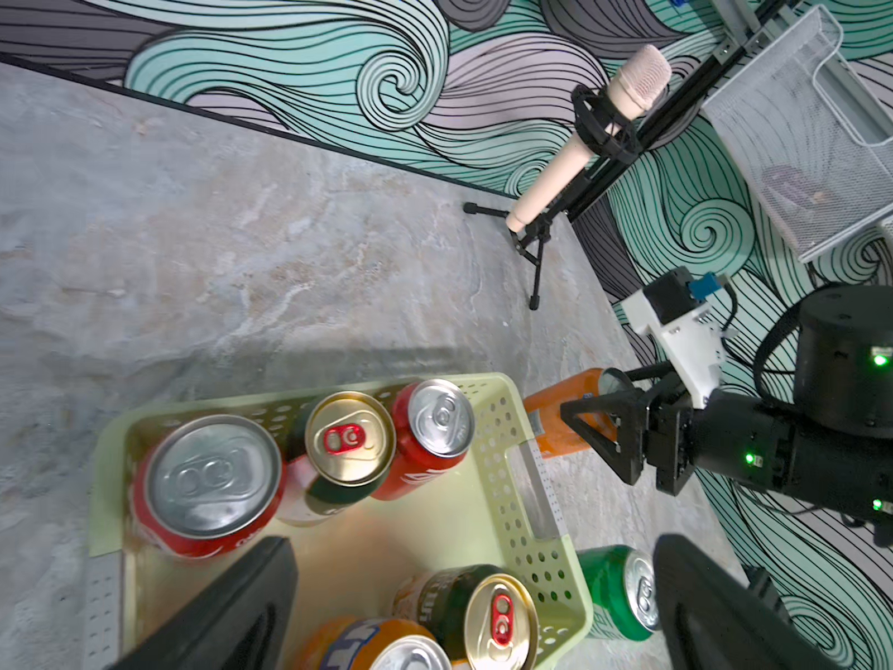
[request] For the bright green can seen at <619, 568>, give the up-or-down offset from the gripper's boresight in the wrist image.
[reply] 0.202 meters down in the wrist view.
[request] How far should you strafe to line up with the corner red can seen at <206, 492>?
[reply] My estimate is 0.123 meters left.
[request] Give the horizontal offset in the image from the fingertips to the orange can seen at <559, 440>.
[reply] I'd say 0.085 meters right.
[request] Determine the axial distance between the fingertips and the corner red can seen at <206, 492>.
[reply] 0.063 meters along the approach axis.
